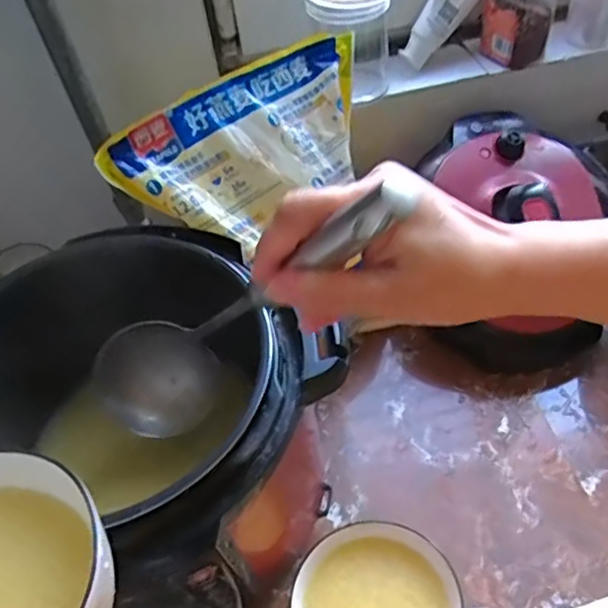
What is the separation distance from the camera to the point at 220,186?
0.570m

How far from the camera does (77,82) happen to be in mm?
548

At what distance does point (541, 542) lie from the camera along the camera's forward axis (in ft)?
1.764

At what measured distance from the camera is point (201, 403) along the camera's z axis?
48.7 centimetres

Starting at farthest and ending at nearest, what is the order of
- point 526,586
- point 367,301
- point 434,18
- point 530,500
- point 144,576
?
1. point 434,18
2. point 530,500
3. point 526,586
4. point 144,576
5. point 367,301

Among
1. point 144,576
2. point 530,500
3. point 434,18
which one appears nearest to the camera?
point 144,576

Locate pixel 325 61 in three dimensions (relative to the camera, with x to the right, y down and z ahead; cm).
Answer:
(2.4, -23.6, 63.5)

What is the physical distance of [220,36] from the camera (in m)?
0.699

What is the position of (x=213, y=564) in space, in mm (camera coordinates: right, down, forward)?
(-58, 168, 377)

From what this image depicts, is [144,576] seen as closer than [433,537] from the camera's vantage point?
Yes

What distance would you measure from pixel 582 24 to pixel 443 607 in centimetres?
69.1

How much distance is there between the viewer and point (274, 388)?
1.314 ft

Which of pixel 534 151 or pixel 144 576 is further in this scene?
pixel 534 151

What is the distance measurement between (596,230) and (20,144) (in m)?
0.717

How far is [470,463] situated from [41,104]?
25.52 inches

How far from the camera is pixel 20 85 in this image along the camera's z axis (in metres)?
0.771

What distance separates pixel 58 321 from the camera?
1.551 ft

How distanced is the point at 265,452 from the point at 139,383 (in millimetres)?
140

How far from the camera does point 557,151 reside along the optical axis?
0.678 meters

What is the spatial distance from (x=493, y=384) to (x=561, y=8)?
1.510 feet

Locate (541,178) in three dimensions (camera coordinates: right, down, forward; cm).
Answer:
(25.9, -13.4, 65.9)

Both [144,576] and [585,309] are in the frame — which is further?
[144,576]

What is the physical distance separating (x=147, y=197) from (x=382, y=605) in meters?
0.397
